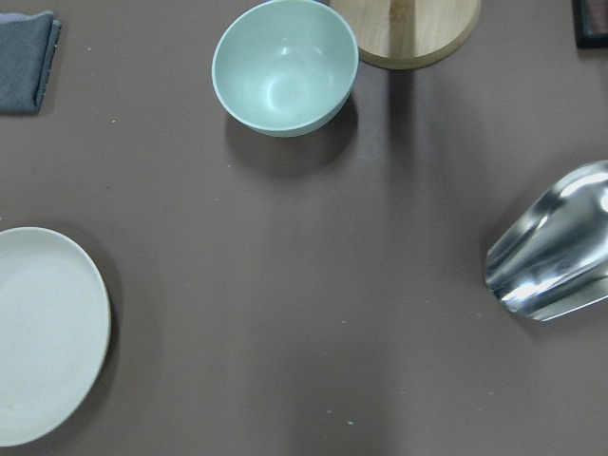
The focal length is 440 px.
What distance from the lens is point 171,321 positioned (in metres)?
0.41

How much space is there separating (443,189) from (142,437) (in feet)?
1.15

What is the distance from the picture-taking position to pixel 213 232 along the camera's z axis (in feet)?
1.40

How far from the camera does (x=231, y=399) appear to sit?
0.39 metres

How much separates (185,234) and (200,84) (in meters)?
0.16

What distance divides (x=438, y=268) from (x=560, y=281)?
93mm

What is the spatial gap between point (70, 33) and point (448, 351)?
53.4 centimetres

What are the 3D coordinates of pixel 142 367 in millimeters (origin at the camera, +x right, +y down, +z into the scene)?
(-151, 130, 407)

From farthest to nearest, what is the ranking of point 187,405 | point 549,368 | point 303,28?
point 303,28
point 187,405
point 549,368

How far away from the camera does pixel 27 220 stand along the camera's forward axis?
0.47m

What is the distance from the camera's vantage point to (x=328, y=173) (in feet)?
1.38

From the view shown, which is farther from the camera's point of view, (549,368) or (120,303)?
(120,303)

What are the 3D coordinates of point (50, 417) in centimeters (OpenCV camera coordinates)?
(-23.2, 17.5, 40.0)

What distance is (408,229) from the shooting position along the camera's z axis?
39.6 centimetres

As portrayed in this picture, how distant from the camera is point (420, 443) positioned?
35.5cm

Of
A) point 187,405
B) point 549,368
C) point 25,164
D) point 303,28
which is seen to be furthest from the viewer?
point 25,164

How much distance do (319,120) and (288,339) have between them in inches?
7.71

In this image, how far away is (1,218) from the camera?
1.544 ft

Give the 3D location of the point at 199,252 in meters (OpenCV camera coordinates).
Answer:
(-0.102, 0.025, 0.424)

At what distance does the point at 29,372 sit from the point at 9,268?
10.9 centimetres

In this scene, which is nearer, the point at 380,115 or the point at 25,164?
the point at 380,115

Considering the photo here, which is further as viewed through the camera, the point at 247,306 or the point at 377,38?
the point at 377,38

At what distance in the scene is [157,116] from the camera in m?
0.47
